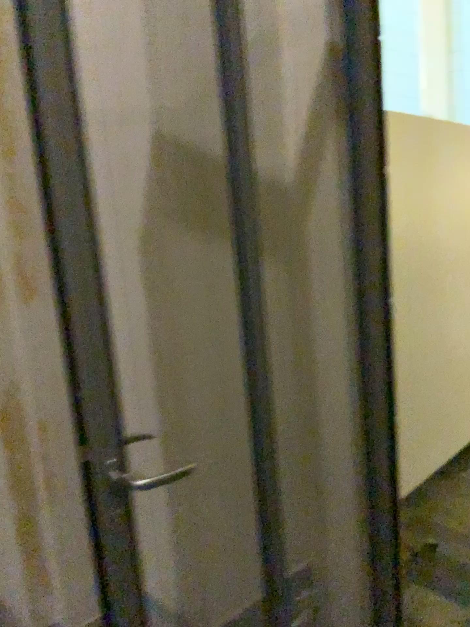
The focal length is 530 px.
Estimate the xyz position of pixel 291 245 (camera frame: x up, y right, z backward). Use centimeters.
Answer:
(20, 17, -161)

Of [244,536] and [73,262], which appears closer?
[73,262]

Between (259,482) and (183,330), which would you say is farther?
(183,330)

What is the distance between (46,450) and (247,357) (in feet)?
2.24

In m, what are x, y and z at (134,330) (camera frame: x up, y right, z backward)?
(-0.05, -0.28, -1.48)

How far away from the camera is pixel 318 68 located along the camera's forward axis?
57.1 inches

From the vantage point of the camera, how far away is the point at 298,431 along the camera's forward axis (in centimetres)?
171

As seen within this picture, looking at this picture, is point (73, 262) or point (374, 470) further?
point (374, 470)

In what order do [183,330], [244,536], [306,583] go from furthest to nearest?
[306,583]
[244,536]
[183,330]

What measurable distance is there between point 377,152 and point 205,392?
815 millimetres

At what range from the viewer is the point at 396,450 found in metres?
2.62

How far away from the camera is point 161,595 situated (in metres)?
1.60

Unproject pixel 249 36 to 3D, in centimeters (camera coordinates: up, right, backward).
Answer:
(77, 4, -147)

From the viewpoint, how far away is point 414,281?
2.55 meters

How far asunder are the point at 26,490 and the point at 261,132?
1233 mm

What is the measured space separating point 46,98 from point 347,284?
0.88 meters

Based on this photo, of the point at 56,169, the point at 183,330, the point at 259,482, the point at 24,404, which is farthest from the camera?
the point at 24,404

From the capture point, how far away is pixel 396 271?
2.52 meters

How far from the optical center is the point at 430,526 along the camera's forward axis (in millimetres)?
2514

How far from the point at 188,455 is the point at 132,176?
0.76 meters

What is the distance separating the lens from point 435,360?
2.60m

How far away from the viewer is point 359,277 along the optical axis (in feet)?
4.60

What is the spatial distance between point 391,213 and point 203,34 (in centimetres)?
140
